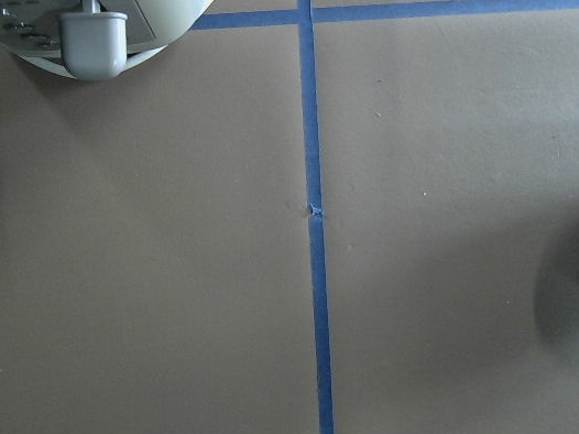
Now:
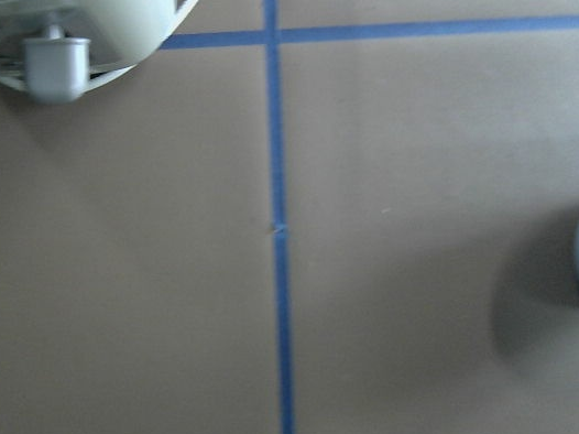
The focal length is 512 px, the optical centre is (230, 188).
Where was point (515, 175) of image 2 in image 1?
[559, 158]
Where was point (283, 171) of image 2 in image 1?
[317, 154]
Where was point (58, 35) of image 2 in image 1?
[96, 10]
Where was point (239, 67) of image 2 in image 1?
[272, 48]
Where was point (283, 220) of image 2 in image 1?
[319, 204]
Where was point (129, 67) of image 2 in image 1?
[162, 47]
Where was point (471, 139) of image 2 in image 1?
[513, 120]
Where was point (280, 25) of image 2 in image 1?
[314, 5]
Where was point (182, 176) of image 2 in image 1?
[214, 160]
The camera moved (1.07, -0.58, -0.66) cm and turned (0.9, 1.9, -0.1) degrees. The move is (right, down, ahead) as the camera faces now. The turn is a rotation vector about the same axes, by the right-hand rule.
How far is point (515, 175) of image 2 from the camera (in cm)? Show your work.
Same point in image 1: (559, 158)
Lens distortion: small
With the camera's turn undone = (559, 158) rotated by (-0.9, -1.9, 0.1) degrees = (535, 167)
Shift in x = 535 − 515 = 20 px
Pixels from centre = 535 − 230 = 305 px
Depth = (focal length × move right − pixels from centre × move ahead) ÷ shift = (512 × 1.07 − 305 × (-0.66)) ÷ 20 = (547.84 − (-201.3)) ÷ 20 = 749.14 ÷ 20 = 37.5 cm
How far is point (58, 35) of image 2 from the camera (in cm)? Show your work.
Same point in image 1: (96, 10)
Lens distortion: small
With the camera's turn undone = (96, 10) rotated by (-0.9, -1.9, 0.1) degrees = (79, 17)
Shift in x = 79 − 58 = 21 px
Pixels from centre = 79 − 230 = -151 px
Depth = (focal length × move right − pixels from centre × move ahead) ÷ shift = (512 × 1.07 − (-151) × (-0.66)) ÷ 21 = (547.84 − 99.66) ÷ 21 = 448.18 ÷ 21 = 21.3 cm
